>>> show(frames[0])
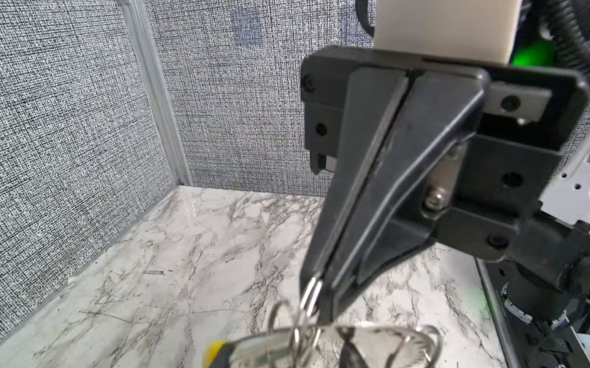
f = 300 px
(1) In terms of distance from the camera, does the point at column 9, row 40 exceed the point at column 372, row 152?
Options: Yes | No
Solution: Yes
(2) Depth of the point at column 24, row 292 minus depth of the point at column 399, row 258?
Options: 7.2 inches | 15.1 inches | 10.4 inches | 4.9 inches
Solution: 15.1 inches
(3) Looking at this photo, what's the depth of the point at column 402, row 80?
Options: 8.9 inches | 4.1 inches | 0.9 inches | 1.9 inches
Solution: 4.1 inches
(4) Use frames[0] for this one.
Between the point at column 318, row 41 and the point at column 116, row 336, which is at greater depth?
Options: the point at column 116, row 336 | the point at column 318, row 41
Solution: the point at column 318, row 41
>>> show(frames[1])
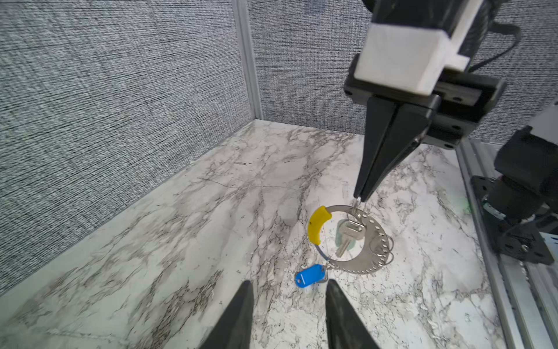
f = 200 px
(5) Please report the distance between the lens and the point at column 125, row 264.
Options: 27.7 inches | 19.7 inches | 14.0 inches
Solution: 14.0 inches
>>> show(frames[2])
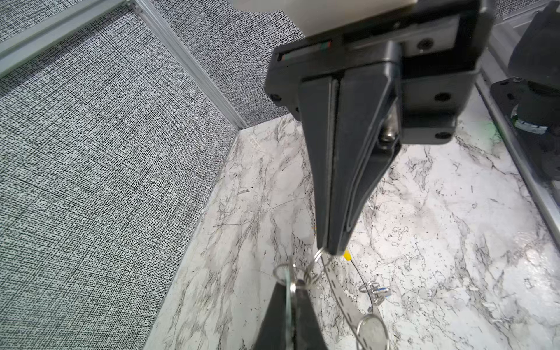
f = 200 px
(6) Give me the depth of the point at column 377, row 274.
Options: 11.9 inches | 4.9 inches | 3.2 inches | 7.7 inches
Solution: 11.9 inches
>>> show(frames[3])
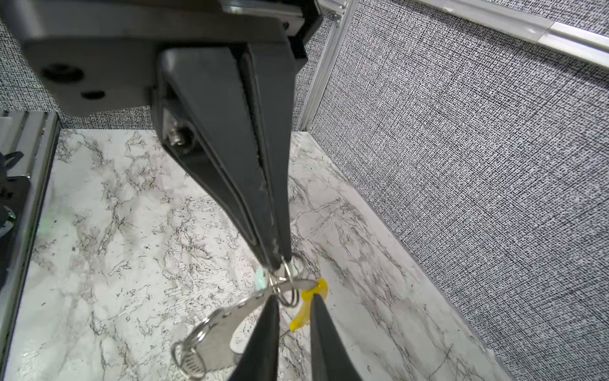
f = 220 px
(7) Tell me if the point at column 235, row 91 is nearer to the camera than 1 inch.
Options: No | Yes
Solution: No
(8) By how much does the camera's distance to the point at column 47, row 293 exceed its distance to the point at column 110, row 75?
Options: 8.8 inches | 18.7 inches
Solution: 8.8 inches
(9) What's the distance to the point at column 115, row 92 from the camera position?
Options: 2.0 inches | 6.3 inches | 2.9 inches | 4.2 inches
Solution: 2.9 inches
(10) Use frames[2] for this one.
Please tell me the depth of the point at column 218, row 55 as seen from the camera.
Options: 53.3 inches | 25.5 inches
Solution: 25.5 inches
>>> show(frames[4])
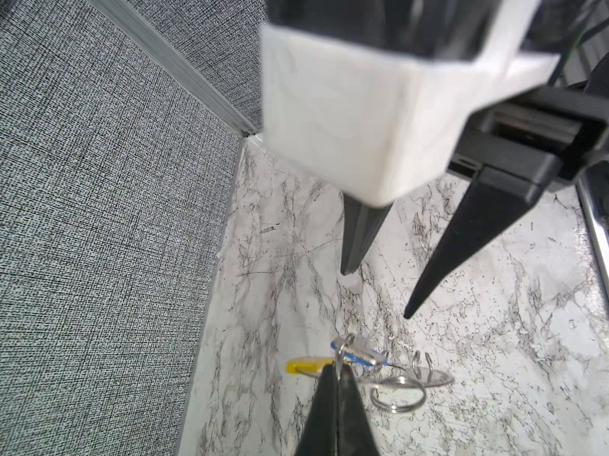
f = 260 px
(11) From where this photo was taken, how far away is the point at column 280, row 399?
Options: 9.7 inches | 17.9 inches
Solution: 17.9 inches
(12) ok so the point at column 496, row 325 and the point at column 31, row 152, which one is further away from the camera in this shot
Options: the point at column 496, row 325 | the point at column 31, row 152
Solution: the point at column 31, row 152
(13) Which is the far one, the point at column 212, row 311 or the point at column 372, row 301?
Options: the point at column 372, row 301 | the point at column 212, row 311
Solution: the point at column 212, row 311
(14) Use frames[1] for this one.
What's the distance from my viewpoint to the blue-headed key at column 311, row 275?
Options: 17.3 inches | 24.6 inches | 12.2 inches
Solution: 12.2 inches
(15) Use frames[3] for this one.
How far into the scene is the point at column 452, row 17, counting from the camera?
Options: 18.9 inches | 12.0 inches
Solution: 18.9 inches
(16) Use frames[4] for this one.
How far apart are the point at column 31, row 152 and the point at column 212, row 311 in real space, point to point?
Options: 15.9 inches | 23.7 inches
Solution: 15.9 inches
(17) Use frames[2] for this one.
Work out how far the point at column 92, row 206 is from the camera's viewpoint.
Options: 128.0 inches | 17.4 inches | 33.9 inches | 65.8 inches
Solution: 17.4 inches
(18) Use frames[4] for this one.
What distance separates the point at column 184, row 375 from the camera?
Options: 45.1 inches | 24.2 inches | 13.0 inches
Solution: 24.2 inches
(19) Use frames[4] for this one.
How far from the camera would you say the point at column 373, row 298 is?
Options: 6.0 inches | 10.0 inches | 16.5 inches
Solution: 16.5 inches
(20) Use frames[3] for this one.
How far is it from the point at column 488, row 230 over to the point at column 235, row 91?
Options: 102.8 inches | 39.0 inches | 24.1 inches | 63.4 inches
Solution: 24.1 inches
